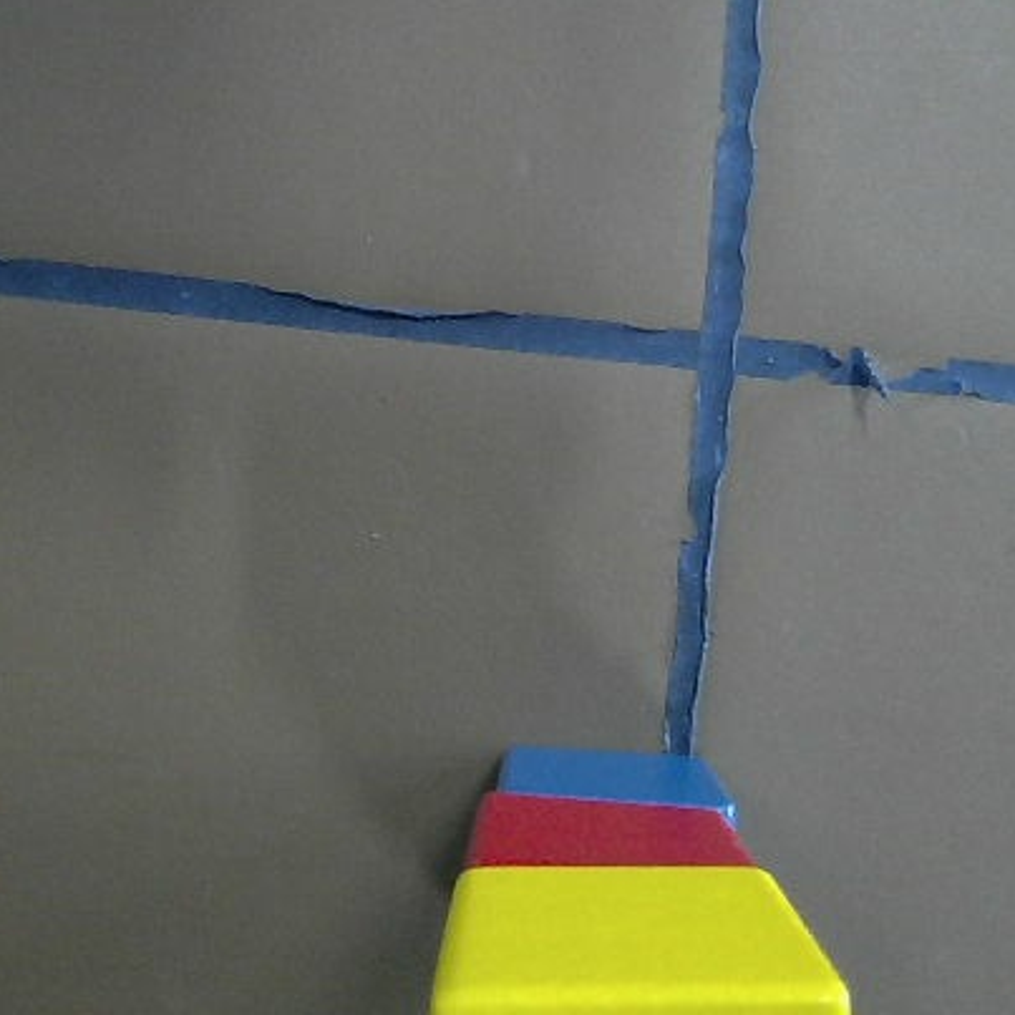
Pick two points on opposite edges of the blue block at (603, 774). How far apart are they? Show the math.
True size ≈ 5.1 cm
Edges: (504, 761), (726, 791)
Size in pixels = √((726 - 504)² + (791 - 761)²) = 224 px
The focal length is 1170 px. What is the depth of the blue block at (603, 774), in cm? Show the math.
Depth = focal length · true size / size in pixels = 1170 · 5.1 / 224 = 26.6 cm
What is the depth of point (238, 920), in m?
0.28
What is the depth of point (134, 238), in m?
0.29
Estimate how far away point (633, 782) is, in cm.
25.7
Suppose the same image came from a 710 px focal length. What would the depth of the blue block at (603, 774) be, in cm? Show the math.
Depth = focal length · true size / size in pixels = 710 · 5.1 / 224 = 16.2 cm
